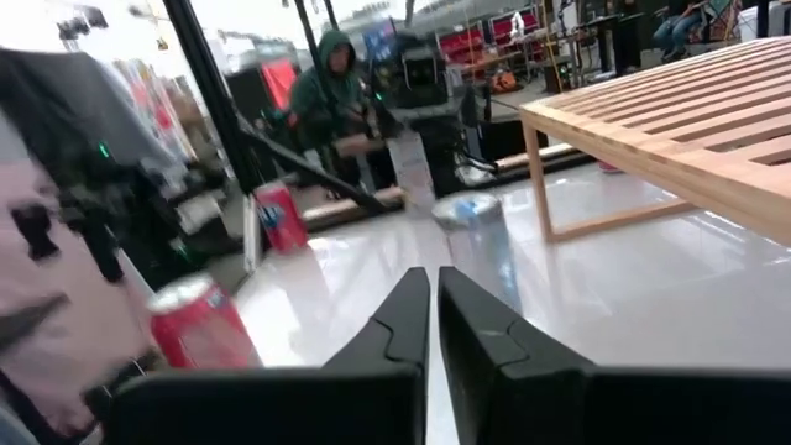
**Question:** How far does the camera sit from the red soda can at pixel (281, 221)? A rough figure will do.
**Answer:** Approximately 28 in.

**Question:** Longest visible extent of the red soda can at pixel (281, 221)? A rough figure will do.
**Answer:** Estimated 5 in.

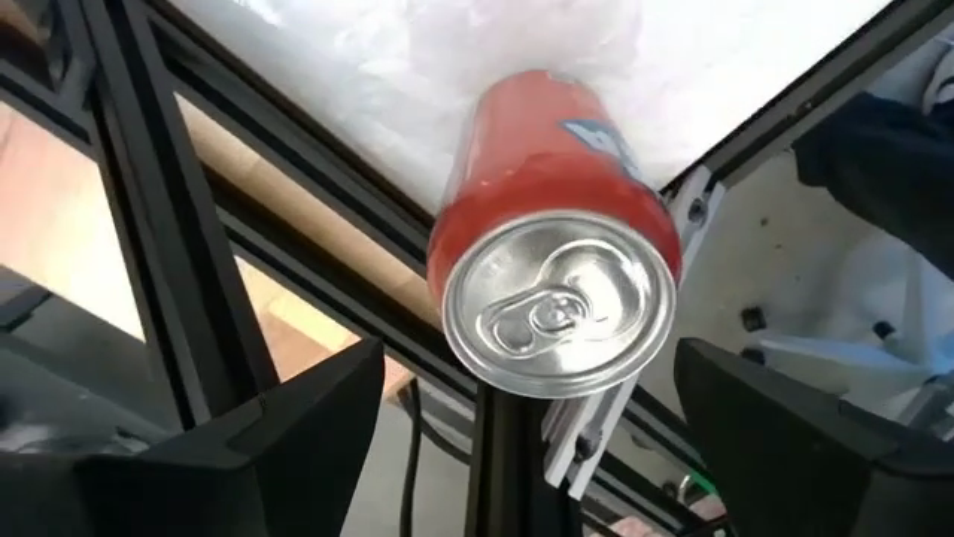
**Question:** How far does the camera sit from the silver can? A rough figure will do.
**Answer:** Approximately 5 in.

